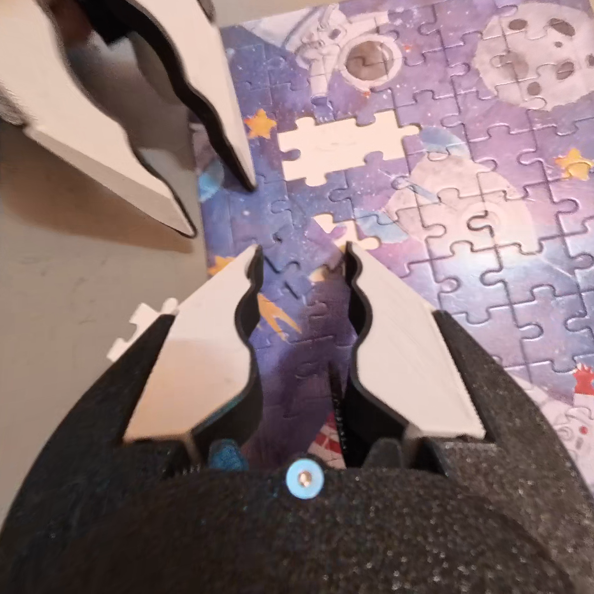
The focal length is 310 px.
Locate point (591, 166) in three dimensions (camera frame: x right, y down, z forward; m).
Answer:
(0.143, -0.064, 0.142)

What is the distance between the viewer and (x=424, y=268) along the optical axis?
0.149 meters

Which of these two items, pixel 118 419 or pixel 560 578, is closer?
pixel 560 578

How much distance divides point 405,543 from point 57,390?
18.0cm

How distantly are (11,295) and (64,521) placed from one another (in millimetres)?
168

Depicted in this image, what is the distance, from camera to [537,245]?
0.143 meters

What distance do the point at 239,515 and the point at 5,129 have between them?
242 mm

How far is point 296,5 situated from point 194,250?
15.0 centimetres

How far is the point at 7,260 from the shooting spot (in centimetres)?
17.4

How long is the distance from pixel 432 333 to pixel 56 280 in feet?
0.608

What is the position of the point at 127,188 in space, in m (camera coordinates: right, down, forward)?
(-0.065, -0.042, 0.121)

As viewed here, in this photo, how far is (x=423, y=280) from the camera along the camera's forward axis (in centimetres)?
14.8

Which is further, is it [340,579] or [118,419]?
[118,419]

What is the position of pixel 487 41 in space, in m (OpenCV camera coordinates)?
(0.100, -0.135, 0.152)

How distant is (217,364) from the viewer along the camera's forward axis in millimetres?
79

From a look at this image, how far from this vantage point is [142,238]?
16.7 centimetres

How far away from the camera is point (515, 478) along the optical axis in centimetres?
5.6

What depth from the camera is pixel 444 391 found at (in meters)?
0.071

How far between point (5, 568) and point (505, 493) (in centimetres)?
7.8

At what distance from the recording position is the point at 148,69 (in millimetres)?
147
